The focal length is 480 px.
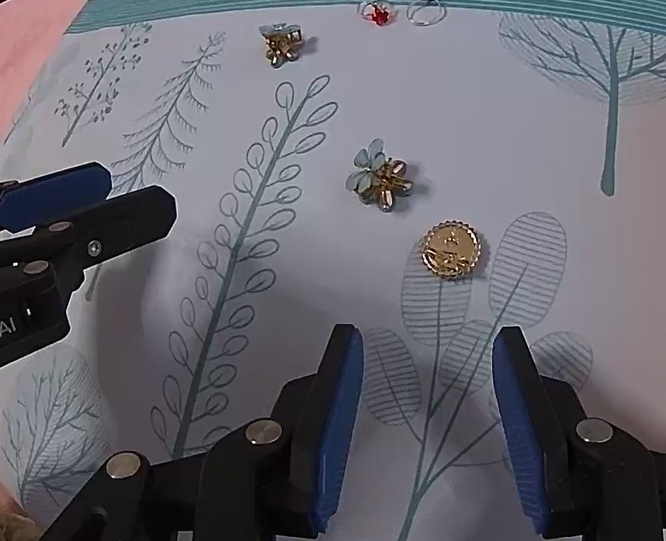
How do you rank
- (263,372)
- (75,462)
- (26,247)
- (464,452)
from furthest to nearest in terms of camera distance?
(75,462) > (263,372) > (464,452) > (26,247)

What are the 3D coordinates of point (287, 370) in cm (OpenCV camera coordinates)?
(-1.7, 3.5, 16.5)

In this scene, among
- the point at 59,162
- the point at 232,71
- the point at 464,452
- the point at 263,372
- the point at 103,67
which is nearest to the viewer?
the point at 464,452

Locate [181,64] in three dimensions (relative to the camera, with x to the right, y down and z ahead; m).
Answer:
(-0.095, -0.119, 0.255)

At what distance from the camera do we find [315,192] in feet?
0.606

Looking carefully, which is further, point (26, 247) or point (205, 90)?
point (205, 90)

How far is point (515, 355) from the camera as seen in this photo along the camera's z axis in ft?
0.333

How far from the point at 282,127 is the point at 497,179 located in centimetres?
9.8

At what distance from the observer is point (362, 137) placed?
185 mm

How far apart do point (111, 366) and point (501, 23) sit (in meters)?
0.234

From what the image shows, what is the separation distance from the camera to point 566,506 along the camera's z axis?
6.3 centimetres

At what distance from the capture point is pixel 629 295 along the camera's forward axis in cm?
12.7

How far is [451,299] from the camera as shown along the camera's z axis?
15.0 cm

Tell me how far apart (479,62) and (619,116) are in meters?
0.063

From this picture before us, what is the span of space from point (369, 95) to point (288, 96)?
41mm

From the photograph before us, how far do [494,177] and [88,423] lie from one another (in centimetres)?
20.7

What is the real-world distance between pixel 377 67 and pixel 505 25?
6.1 cm

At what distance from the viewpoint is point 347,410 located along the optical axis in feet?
0.330

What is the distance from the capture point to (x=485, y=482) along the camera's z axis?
0.128 metres

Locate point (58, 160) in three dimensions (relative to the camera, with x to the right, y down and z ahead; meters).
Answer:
(-0.189, -0.067, 0.277)

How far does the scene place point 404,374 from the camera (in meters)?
0.149

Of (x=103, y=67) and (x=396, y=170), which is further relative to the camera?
(x=103, y=67)

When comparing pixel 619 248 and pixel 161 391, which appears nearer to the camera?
pixel 619 248
